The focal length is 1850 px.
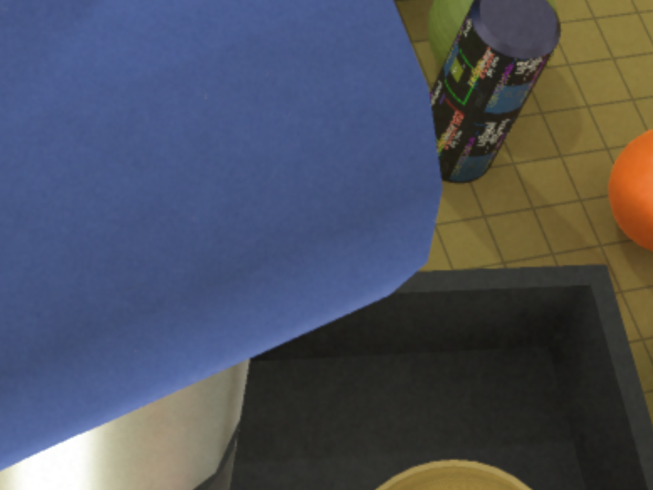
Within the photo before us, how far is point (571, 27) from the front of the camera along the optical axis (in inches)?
48.10

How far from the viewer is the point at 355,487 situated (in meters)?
1.005

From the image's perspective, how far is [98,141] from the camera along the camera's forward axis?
28.8 centimetres

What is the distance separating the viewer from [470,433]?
1040 mm

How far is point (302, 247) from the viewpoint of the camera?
0.309 m

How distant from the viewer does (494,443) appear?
104.0 cm

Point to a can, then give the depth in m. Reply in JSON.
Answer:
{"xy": [489, 76], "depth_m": 1.041}

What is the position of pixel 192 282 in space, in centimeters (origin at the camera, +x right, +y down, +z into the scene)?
(-2.2, 0.6, 29.9)

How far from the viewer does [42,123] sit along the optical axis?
0.932ft

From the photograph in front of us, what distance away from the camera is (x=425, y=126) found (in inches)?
12.46
